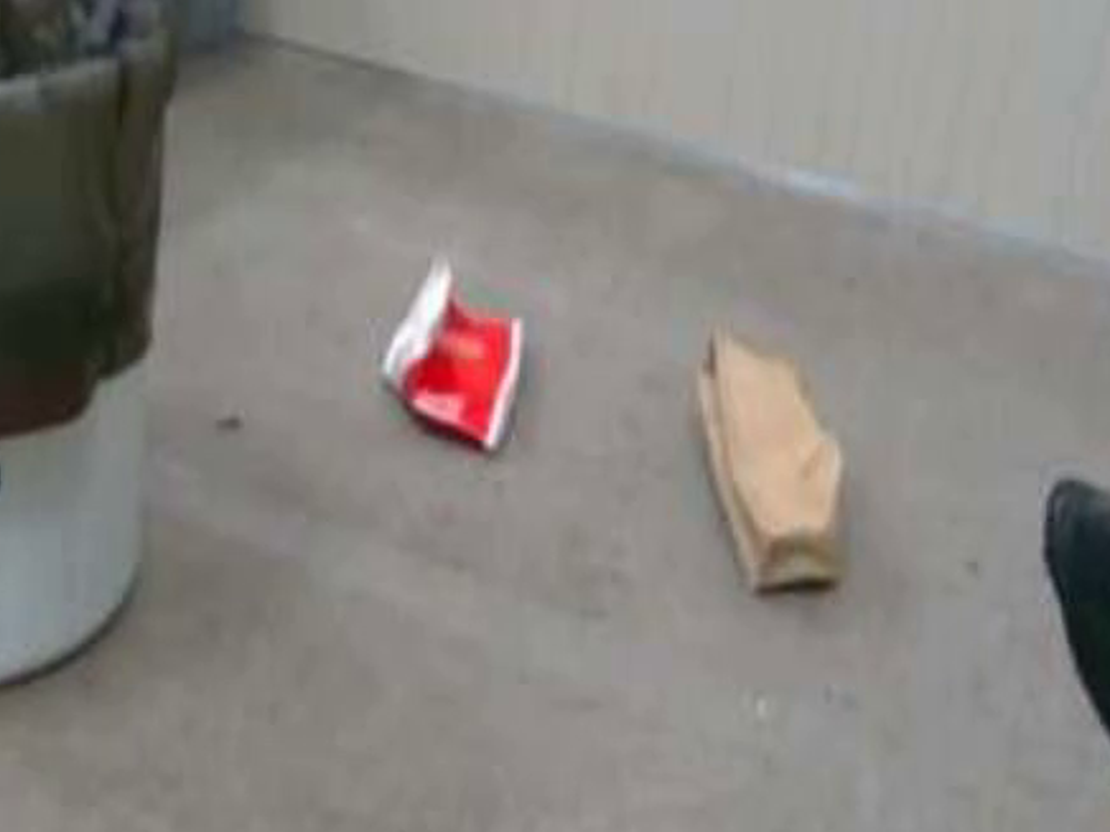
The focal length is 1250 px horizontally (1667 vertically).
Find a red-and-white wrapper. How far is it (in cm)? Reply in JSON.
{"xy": [449, 354], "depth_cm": 100.2}
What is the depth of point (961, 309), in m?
1.238
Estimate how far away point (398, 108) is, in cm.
152.9
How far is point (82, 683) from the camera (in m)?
0.714
